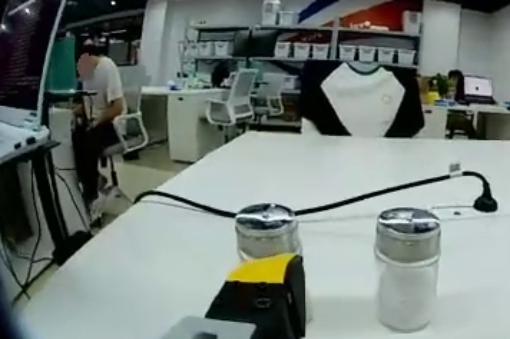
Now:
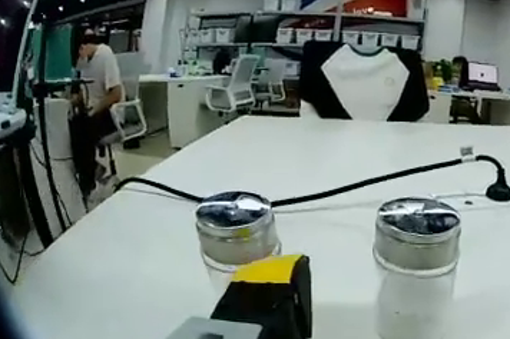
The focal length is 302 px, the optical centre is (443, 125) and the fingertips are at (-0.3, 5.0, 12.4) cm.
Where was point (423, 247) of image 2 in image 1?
[413, 243]
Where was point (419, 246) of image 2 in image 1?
[409, 243]
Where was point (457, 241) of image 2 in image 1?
[438, 239]
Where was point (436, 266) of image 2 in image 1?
[423, 259]
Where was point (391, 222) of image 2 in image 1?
[388, 226]
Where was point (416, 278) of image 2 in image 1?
[407, 268]
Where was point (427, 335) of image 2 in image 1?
[416, 318]
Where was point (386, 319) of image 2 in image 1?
[384, 305]
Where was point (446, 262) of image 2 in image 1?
[430, 255]
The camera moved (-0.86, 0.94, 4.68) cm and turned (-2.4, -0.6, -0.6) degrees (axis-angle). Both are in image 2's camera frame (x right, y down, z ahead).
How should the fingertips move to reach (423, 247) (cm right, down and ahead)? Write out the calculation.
Same point in image 1: (413, 243)
Lens distortion: too large to triangulate
Depth by eye ≈ 13.2 cm
Right of the camera ≈ -0.9 cm
Down from the camera ≈ 5.7 cm
Offset = (right, down, depth) - fingertips = (-0.9, 5.7, 13.2) - (-0.3, 5.0, 12.4) = (-0.6, 0.7, 0.8) cm
Would the fingertips close on that exact spot? maybe
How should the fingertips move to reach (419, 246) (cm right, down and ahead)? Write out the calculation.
Same point in image 1: (409, 243)
Lens distortion: too large to triangulate
Depth by eye ≈ 13.2 cm
Right of the camera ≈ -1.1 cm
Down from the camera ≈ 5.7 cm
Offset = (right, down, depth) - fingertips = (-1.1, 5.7, 13.2) - (-0.3, 5.0, 12.4) = (-0.8, 0.7, 0.8) cm
Would the fingertips close on that exact spot? maybe
